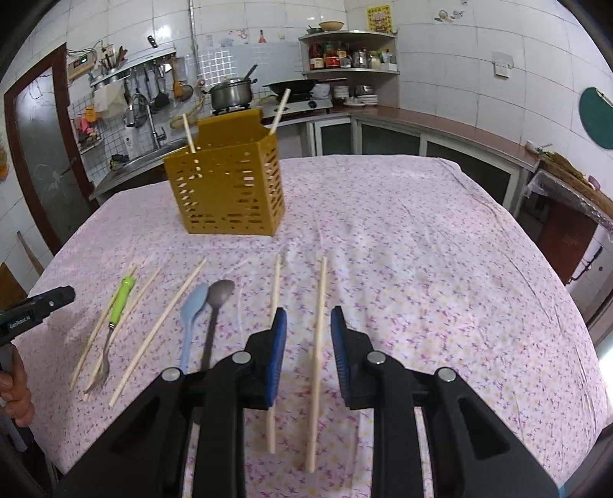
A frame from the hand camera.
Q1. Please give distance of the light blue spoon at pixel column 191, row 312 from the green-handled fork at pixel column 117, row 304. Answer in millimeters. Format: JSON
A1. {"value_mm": 126}

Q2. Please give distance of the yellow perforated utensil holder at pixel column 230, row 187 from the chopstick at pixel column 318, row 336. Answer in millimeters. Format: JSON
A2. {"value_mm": 211}

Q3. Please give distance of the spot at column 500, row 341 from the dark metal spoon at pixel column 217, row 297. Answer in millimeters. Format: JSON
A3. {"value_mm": 300}

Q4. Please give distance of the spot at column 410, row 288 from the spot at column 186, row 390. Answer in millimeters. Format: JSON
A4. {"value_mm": 223}

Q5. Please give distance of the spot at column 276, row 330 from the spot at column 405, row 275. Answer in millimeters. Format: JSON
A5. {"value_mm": 191}

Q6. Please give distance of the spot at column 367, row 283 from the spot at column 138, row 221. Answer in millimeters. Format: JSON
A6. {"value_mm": 458}

